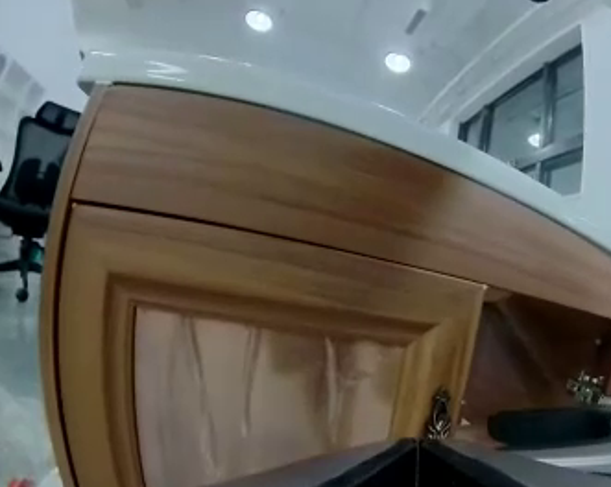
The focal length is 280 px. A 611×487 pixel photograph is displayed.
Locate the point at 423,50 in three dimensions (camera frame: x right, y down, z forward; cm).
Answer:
(171.9, -343.9, 424.5)

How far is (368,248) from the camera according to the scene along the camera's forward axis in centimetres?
16.2

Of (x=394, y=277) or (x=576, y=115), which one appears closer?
(x=394, y=277)

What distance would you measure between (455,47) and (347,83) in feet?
7.09

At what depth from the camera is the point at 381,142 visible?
6.62 inches

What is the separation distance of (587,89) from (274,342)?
13.240 ft

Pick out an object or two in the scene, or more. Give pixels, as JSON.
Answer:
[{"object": "black office chair", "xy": [32, 190]}]

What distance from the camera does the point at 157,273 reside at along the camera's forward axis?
15.7 centimetres

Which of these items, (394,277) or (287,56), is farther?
(287,56)

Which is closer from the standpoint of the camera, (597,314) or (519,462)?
(519,462)

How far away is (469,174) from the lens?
16.8 centimetres

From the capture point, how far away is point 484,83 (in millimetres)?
4143

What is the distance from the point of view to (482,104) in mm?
4432

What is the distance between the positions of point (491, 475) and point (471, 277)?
137 millimetres

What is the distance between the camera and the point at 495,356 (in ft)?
1.38

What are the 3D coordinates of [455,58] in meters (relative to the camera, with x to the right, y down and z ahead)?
(2.255, -3.381, 4.115)

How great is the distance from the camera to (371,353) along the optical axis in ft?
0.53

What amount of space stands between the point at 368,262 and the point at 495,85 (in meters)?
5.61
